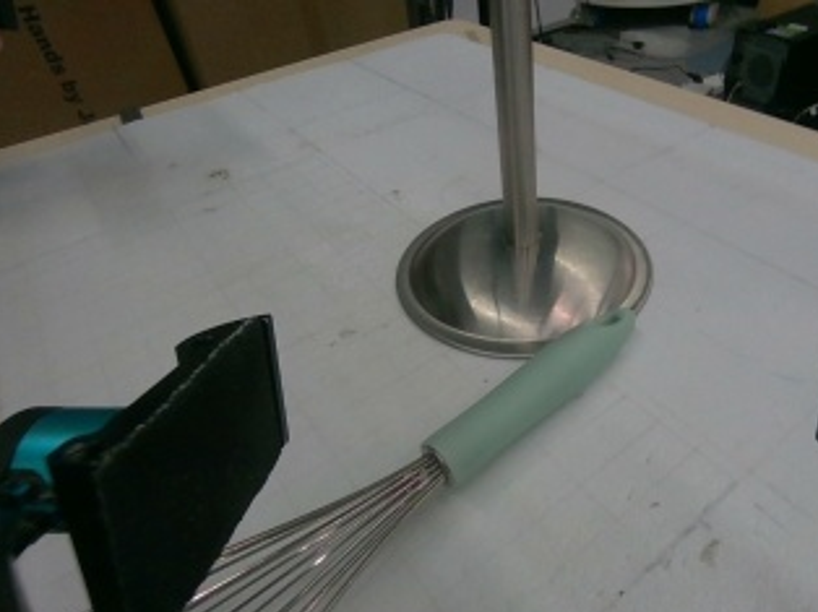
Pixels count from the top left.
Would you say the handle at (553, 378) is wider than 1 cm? Yes
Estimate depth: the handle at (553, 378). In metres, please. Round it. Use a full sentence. The camera is separated from the handle at (553, 378) by 0.25 m.
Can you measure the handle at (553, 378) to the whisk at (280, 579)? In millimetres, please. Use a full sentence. Measured in 3D, the distance from the handle at (553, 378) to the whisk at (280, 579) is 131 mm.
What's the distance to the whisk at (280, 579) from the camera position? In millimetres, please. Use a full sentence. The depth of the whisk at (280, 579) is 202 mm.
